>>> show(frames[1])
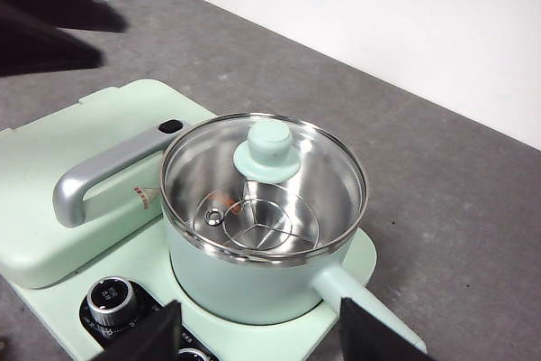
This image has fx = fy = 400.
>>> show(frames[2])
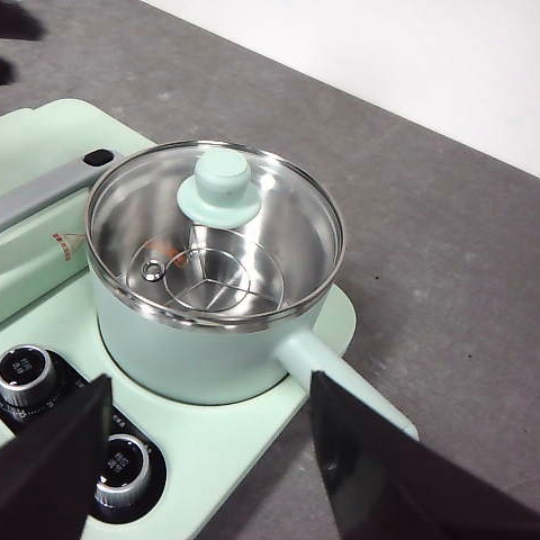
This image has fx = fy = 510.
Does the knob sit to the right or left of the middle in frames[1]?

Left

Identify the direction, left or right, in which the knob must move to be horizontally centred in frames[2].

Right

